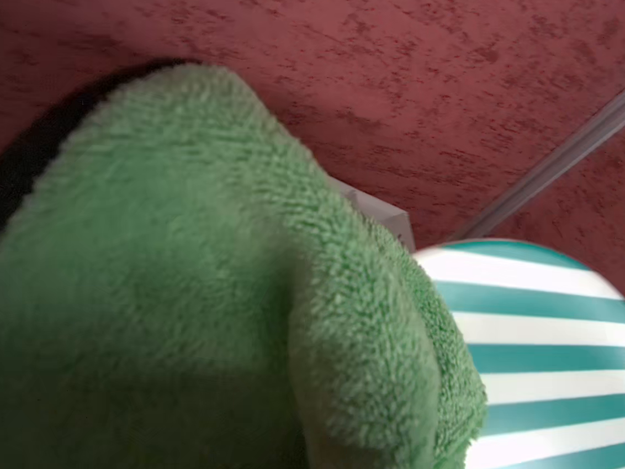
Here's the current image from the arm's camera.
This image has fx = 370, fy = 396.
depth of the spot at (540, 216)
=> 69.2 cm
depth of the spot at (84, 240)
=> 6.1 cm
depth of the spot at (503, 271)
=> 12.2 cm
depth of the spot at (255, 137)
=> 6.6 cm
